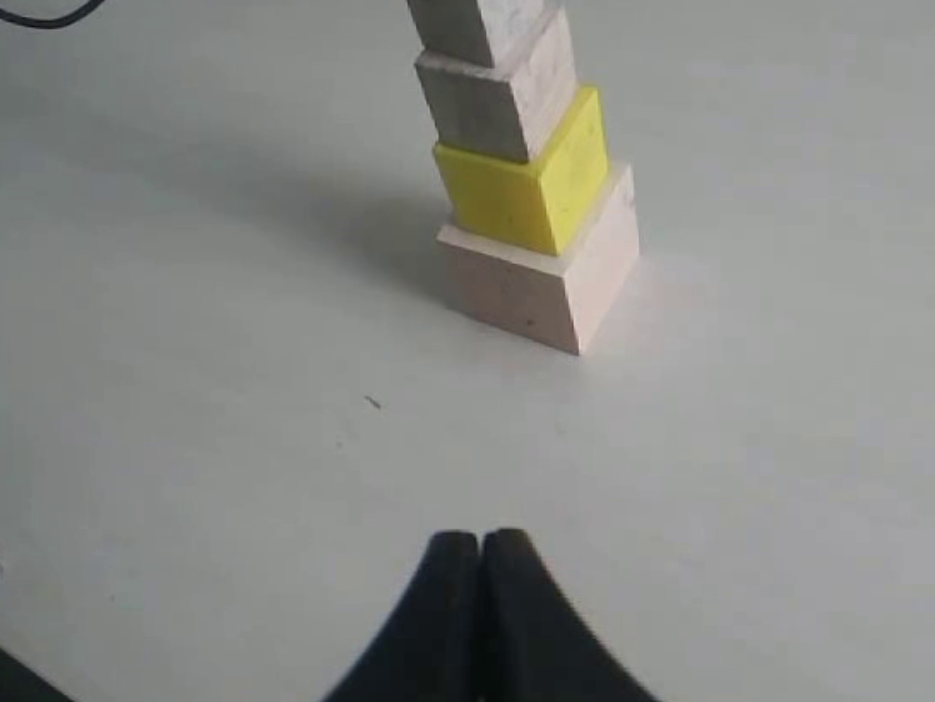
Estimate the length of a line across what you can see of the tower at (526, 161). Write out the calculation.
True size ≈ 8.6 cm
Endpoints: (441, 174), (607, 150)
Size in the image = √((607 − 441)² + (174 − 150)²) = 168 px
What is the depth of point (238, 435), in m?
0.517
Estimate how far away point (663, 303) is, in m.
0.497
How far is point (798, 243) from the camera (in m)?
0.497
